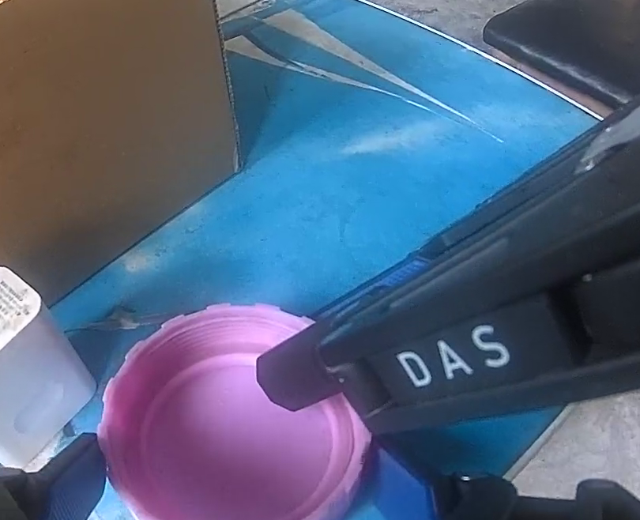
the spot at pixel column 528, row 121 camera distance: 0.278 meters
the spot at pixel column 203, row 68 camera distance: 0.205 meters
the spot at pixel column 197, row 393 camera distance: 0.157 meters
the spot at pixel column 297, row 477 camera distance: 0.142 meters
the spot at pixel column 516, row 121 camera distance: 0.278 meters
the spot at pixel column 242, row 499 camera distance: 0.137 meters
